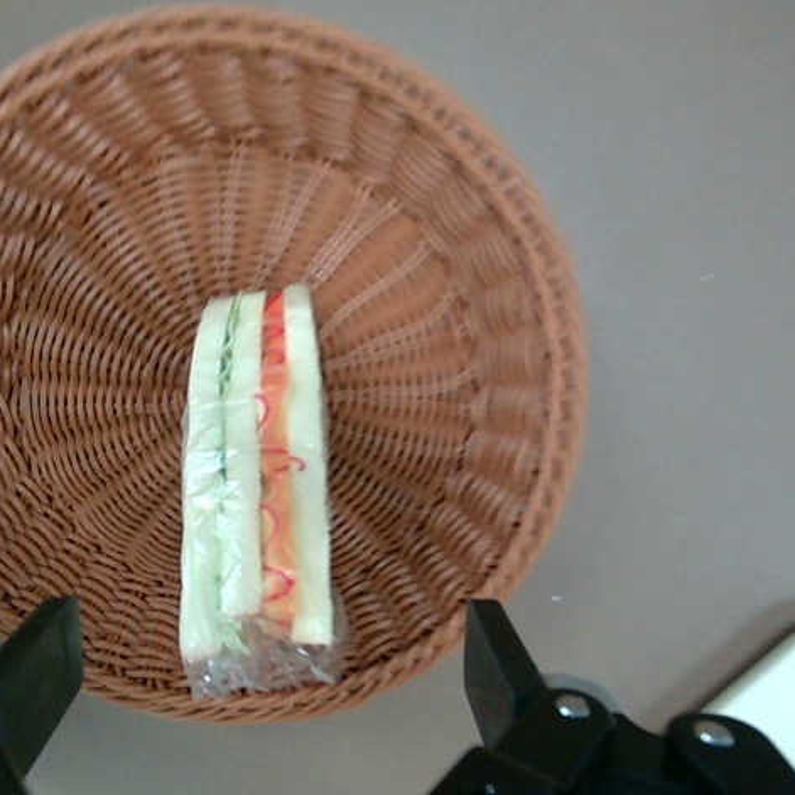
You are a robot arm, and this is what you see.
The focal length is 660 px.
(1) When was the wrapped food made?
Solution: I can't tell from the photo when it was made.
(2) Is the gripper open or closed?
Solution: The gripper is open, with its two black fingers spread apart.
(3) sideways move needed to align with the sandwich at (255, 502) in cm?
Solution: left 1.2
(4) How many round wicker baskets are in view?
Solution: Just one.
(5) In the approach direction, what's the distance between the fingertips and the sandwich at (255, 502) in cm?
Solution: 6.6
